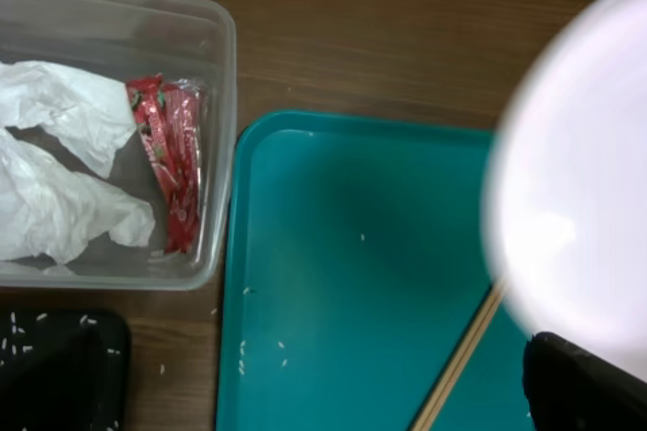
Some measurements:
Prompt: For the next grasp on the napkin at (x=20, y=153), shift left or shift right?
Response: Left.

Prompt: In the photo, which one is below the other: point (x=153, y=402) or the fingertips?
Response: Point (x=153, y=402).

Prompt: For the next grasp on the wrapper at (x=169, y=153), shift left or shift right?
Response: Left.

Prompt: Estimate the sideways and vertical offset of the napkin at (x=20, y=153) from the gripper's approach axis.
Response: Left: 21.0 cm and down: 3.8 cm.

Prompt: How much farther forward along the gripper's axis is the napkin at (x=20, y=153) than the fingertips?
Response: 21.9 cm.

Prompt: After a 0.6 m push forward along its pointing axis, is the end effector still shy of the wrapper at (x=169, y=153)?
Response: Nope.

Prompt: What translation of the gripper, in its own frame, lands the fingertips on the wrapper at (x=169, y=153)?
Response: Left: 11.3 cm, down: 4.8 cm and forward: 24.5 cm.

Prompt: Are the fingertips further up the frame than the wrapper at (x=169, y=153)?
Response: Nope.

